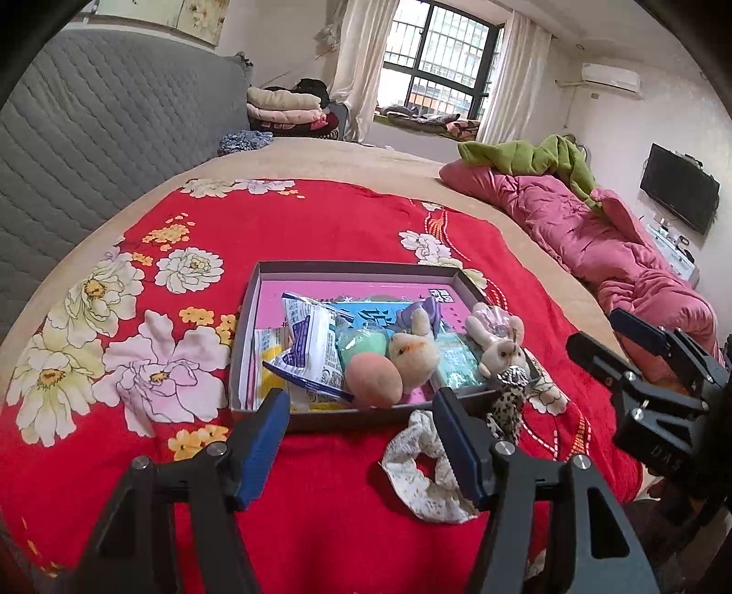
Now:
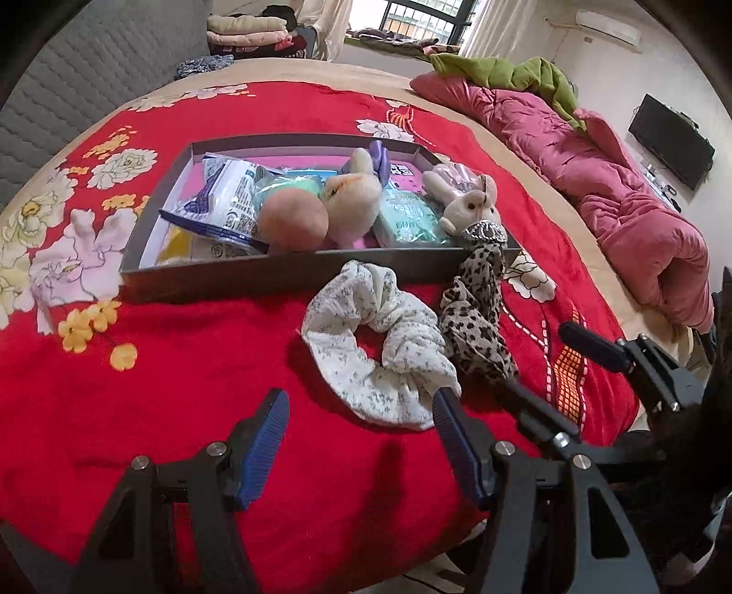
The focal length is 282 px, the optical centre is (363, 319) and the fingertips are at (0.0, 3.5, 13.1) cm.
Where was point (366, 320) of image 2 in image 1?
[424, 450]
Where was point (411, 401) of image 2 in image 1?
[454, 507]
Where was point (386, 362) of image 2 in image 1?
[438, 481]
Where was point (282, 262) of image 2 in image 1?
[366, 413]
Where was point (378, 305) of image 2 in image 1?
[433, 441]
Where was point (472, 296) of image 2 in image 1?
[499, 428]
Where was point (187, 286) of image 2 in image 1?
[290, 426]
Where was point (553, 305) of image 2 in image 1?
[564, 417]
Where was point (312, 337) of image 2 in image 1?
[389, 467]
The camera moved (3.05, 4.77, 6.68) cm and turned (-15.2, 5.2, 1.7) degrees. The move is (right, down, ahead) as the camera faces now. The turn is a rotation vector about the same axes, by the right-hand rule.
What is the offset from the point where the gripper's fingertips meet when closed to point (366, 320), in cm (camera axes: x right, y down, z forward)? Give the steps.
In image 1: (424, 450)
Lens distortion: too large to triangulate
Depth by eye ≈ 16.9 cm
Right of the camera = (x − centre x) × depth ÷ focal length = (366 − 363) × 16.9 ÷ 282 = 0.2 cm
Down from the camera = (y − centre y) × depth ÷ focal length = (320 − 319) × 16.9 ÷ 282 = 0.1 cm
From the fingertips = (right, down, depth) − fingertips = (0.2, 0.1, 16.9) − (0.0, 3.5, 13.1) = (0.2, -3.4, 3.8) cm
Between the fingers? no
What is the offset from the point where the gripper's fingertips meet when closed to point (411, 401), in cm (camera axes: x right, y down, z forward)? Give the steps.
In image 1: (454, 507)
Lens distortion: too large to triangulate
Depth by eye ≈ 14.0 cm
Right of the camera ≈ 2.5 cm
Down from the camera ≈ 4.3 cm
From the fingertips = (right, down, depth) − fingertips = (2.5, 4.3, 14.0) − (0.0, 3.5, 13.1) = (2.5, 0.8, 0.9) cm
Between the fingers? maybe
